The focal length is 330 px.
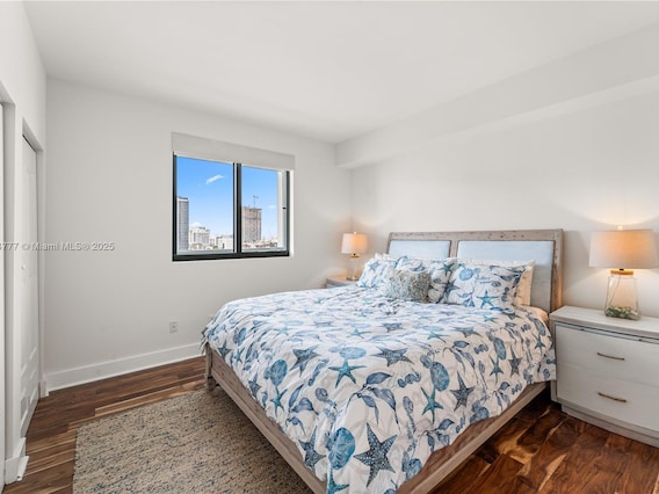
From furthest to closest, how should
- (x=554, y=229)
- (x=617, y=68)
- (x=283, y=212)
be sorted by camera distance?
(x=283, y=212), (x=554, y=229), (x=617, y=68)

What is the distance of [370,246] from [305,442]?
3202mm

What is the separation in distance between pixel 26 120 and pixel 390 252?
329 centimetres

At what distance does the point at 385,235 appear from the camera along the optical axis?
13.8ft

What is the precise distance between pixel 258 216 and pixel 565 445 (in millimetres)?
3455

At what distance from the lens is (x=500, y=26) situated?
2.04m

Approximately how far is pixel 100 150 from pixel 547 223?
389 cm

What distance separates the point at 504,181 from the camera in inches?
121

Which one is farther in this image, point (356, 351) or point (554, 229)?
point (554, 229)

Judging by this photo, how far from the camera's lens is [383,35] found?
2.14 m

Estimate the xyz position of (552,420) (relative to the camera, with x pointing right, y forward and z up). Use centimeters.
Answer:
(149, 218, -116)

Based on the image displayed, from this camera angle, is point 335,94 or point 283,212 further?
point 283,212

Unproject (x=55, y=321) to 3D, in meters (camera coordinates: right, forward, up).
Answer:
(-2.23, 2.75, -0.61)

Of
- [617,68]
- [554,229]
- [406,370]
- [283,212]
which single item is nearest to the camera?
[406,370]

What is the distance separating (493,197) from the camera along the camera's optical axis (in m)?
3.14

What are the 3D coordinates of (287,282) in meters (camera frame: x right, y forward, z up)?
(-0.52, 4.10, -0.44)

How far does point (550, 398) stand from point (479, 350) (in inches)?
46.4

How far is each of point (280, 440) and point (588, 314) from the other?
2.22 meters

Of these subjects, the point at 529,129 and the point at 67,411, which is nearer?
the point at 67,411

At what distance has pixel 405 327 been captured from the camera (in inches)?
76.9

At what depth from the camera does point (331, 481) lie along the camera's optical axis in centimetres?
120

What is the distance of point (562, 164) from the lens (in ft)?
8.81

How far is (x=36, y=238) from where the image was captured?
2.51m
